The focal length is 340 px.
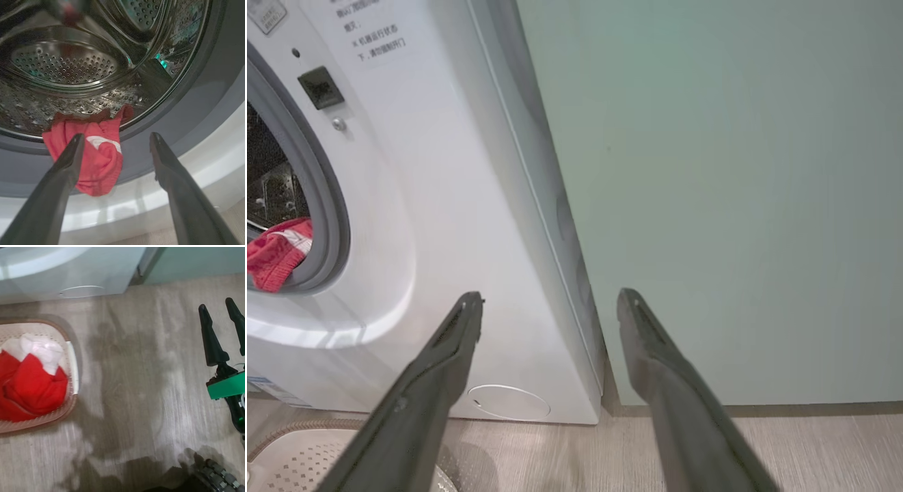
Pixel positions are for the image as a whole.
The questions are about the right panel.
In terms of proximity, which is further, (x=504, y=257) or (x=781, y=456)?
(x=781, y=456)

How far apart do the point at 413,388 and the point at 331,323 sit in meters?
0.420

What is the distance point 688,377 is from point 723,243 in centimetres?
18.5

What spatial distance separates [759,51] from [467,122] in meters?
0.153

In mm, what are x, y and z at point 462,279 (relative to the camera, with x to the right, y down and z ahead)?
(-95, 29, 277)

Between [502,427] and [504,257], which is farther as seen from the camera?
[502,427]

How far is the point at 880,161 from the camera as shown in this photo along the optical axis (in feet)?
0.642

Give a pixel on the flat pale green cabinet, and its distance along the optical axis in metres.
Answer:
[759,192], 0.213 metres

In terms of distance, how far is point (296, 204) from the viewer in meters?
0.519

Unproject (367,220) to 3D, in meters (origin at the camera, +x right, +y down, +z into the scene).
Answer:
(-0.175, -0.021, 0.269)

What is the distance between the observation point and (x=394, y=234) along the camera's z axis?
273 mm

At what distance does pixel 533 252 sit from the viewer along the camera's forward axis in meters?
0.258

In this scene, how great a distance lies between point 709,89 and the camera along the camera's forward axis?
17.5 cm

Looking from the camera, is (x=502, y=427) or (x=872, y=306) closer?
(x=872, y=306)

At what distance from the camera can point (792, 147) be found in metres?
0.193

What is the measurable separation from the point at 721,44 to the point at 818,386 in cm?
35.2

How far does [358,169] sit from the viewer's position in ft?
0.770

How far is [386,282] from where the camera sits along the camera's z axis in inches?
12.60

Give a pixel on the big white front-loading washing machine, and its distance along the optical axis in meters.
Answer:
(437,205), 0.227 meters
